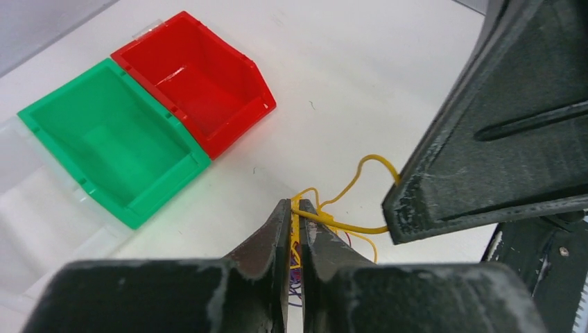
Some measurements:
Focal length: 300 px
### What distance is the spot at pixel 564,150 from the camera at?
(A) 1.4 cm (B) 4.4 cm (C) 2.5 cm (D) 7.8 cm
D

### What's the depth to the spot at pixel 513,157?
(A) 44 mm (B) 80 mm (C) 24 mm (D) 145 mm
B

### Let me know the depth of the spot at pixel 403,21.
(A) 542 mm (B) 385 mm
A

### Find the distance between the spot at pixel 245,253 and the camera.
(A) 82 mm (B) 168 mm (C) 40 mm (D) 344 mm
A

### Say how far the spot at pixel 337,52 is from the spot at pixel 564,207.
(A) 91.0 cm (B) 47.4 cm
B

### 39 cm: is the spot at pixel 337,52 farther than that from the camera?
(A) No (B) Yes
B

